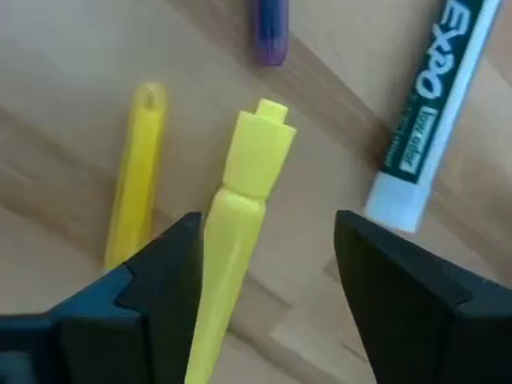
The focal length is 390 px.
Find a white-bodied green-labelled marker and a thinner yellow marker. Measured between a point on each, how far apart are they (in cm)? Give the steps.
White-bodied green-labelled marker: at (429, 103), depth ≈ 13.7 cm
Thinner yellow marker: at (137, 174), depth ≈ 12.3 cm
Gap across the image ≈ 10.2 cm
Depth gap = 13.7 - 12.3 = 1.4 cm
Total distance = √(gap across the image² + depth gap²) = √(10.2² + 1.4²) = 10.3 cm
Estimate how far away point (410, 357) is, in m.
0.071
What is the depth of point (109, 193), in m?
0.129
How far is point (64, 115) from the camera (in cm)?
12.2
